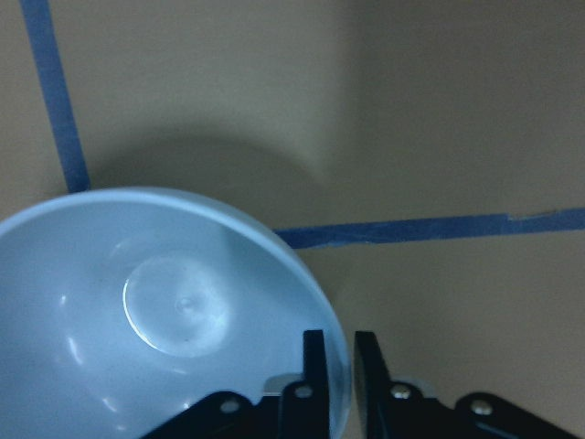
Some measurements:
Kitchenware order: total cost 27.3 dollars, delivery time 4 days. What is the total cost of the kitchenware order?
The total cost of the order is 27.3 dollars.
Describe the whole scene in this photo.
A smooth, pale blue bowl sits on a plain brownish surface marked with strips of blue tape. Two dark gripper fingers reach in from the bottom edge, on either side of the bowl's rim. The lighting is dim, and the bowl casts a soft shadow.
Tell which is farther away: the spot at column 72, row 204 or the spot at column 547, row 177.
For the spot at column 72, row 204 versus the spot at column 547, row 177, the deeper object is the spot at column 547, row 177.
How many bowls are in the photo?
One bowl
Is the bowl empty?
Yes, it is
